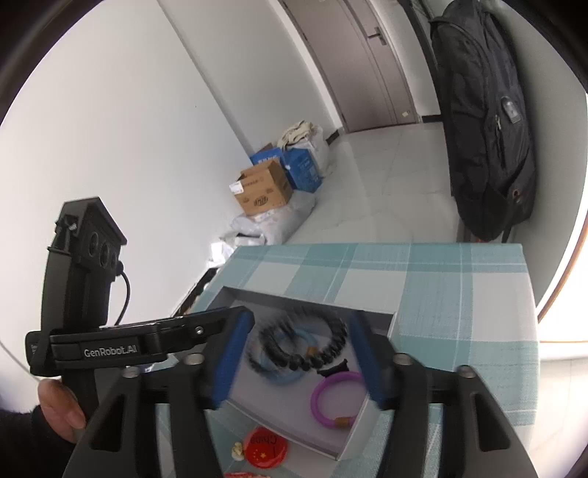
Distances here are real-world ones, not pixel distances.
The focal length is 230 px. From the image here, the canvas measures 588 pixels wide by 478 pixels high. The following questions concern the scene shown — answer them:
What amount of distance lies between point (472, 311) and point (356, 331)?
138 millimetres

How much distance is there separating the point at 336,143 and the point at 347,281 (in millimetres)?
2214

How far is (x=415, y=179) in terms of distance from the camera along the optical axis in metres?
1.09

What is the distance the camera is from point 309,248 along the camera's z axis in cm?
32.5

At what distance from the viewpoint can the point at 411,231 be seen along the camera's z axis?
2.768 feet

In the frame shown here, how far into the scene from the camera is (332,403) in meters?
0.15

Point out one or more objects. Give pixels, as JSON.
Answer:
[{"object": "blue bracelet", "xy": [290, 375]}, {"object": "blurred black coil bracelet", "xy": [301, 346]}]

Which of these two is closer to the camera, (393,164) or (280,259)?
(280,259)

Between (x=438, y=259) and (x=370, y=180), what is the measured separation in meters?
1.18

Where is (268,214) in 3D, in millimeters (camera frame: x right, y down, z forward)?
(-160, -210, 1154)

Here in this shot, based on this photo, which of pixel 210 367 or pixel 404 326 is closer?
pixel 210 367

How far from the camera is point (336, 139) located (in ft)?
7.20

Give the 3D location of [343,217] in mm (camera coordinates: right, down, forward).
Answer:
(214, -191, 1103)

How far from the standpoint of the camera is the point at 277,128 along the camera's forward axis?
151.1cm

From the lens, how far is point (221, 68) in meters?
1.03

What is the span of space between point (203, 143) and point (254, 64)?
0.88m

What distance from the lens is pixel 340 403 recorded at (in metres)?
0.15
